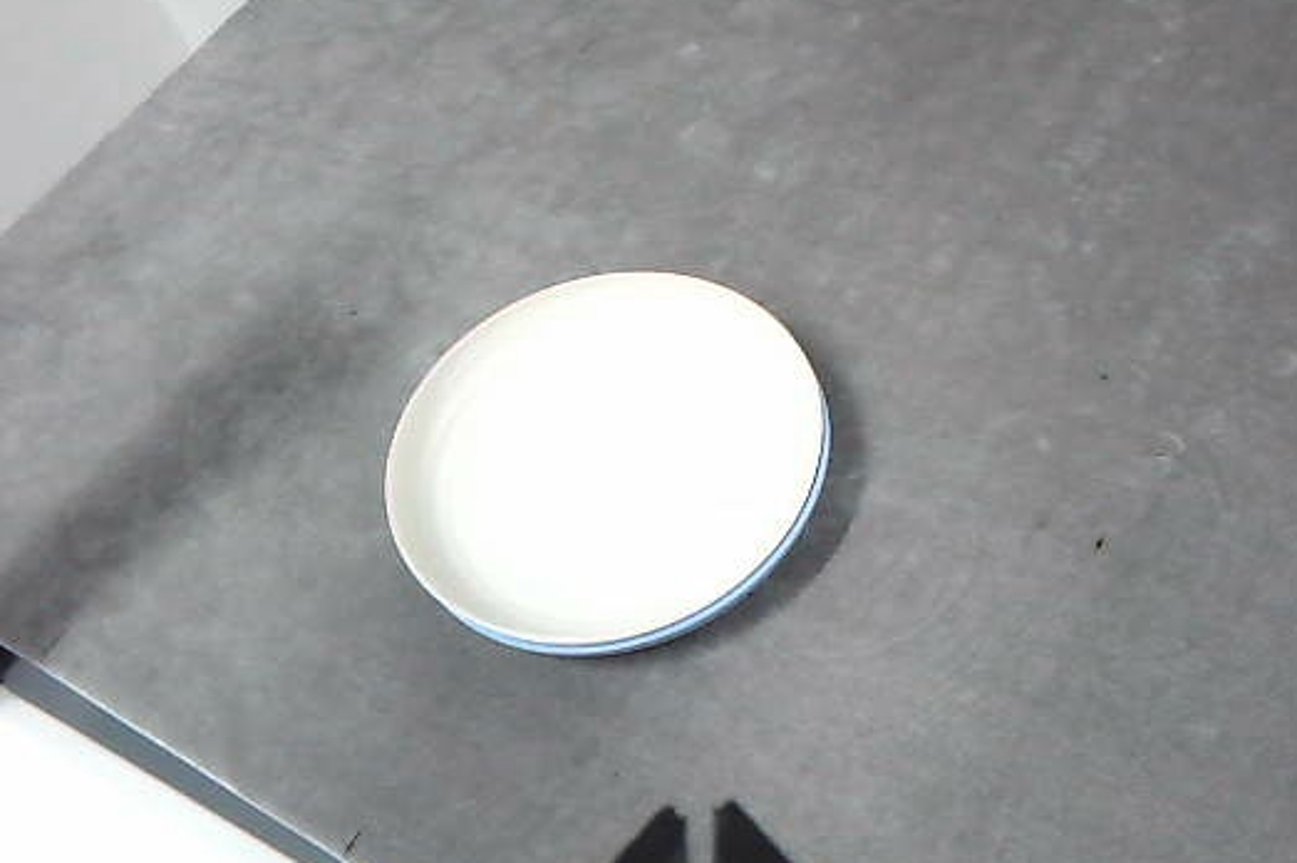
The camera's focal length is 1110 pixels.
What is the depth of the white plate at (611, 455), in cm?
49.4
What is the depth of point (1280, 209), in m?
0.52
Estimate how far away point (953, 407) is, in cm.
50.5
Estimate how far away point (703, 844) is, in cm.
42.7
